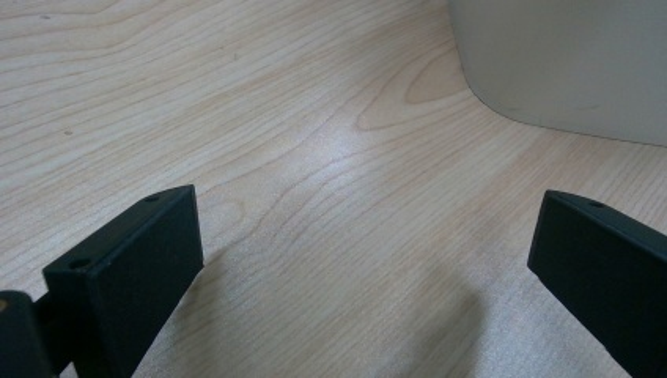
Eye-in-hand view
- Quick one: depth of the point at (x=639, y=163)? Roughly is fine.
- ~0.14 meters
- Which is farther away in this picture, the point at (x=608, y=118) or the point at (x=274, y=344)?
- the point at (x=608, y=118)
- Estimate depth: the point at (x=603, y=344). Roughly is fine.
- ~0.07 meters
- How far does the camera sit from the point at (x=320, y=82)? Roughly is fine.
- ~0.15 meters
